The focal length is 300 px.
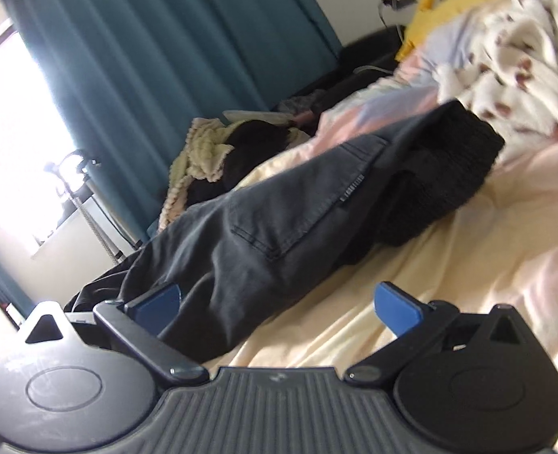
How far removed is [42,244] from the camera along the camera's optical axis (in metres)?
1.470

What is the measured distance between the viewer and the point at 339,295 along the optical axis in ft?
0.829

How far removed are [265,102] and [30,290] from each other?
1958 mm

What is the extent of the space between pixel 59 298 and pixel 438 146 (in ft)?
7.005

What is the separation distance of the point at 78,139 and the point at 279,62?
1.224 meters

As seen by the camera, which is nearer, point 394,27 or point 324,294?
point 324,294

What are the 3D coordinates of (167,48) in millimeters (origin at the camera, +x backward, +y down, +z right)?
(-1359, -965, -609)

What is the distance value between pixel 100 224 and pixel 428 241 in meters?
1.490

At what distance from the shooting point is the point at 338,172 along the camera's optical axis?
25.7 centimetres

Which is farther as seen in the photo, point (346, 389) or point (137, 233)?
point (137, 233)

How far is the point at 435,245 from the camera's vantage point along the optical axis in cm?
23.4

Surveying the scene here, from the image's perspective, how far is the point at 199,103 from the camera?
1510 mm

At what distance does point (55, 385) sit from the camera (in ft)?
0.139

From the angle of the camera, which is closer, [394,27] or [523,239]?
[523,239]

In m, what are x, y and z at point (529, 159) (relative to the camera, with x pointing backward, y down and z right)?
(-0.226, -0.065, 0.259)

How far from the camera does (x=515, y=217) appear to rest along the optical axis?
8.12 inches

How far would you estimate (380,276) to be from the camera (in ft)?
0.796

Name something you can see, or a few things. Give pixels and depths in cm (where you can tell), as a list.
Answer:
- teal curtain (162, 53): 135.1 cm
- white flowered blanket (538, 53)
- black knit garment (445, 170): 21.7 cm
